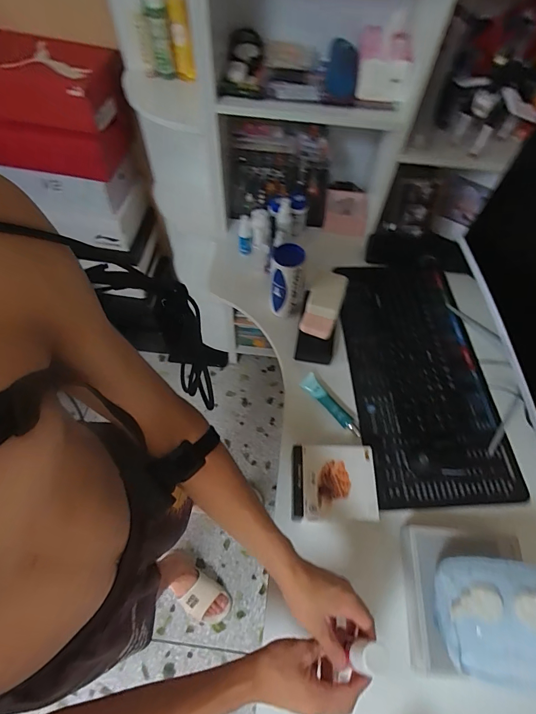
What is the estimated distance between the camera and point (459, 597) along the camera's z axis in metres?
0.518

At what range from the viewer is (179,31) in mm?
819

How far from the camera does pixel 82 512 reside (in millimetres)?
343

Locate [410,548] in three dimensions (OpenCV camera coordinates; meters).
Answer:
(0.235, 0.315, 0.629)

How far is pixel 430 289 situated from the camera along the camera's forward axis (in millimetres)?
930

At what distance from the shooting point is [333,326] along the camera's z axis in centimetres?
80.9

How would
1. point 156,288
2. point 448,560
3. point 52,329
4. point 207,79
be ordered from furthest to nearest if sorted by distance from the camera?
point 156,288, point 207,79, point 448,560, point 52,329

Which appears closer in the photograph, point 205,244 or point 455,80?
point 455,80

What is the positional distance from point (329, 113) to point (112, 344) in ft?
2.241

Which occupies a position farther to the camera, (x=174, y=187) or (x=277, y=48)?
(x=174, y=187)

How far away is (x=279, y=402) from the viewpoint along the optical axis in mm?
1595

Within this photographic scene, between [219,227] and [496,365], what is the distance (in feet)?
2.664

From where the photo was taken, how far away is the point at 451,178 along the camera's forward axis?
90.7 cm

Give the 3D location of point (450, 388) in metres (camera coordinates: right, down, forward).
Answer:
(0.372, 0.065, 0.769)

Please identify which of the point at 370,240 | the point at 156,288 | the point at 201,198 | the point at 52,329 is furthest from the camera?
the point at 156,288

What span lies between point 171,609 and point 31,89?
59.71 inches

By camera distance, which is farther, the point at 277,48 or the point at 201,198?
the point at 201,198

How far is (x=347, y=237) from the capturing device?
101.4cm

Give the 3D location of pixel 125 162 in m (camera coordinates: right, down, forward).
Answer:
(-0.462, -0.633, 1.226)

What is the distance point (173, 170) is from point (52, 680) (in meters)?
1.131

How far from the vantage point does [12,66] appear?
35.08 inches

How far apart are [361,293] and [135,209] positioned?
0.911 metres

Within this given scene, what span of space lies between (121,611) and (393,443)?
52.5 cm
